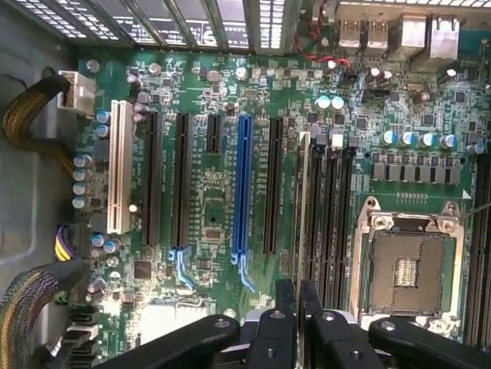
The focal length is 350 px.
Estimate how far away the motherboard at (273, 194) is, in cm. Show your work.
Actual span ≈ 27.0 cm
Edge pixels: (74, 204), (476, 185)
Span in the image = √((476 − 74)² + (204 − 185)²) = 402 px
Distance from the camera = focal length × actual span / span in the image = 350 × 27.0 / 402 = 23.5 cm
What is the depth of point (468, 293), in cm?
23.8
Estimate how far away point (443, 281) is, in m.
0.24
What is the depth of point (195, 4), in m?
0.17
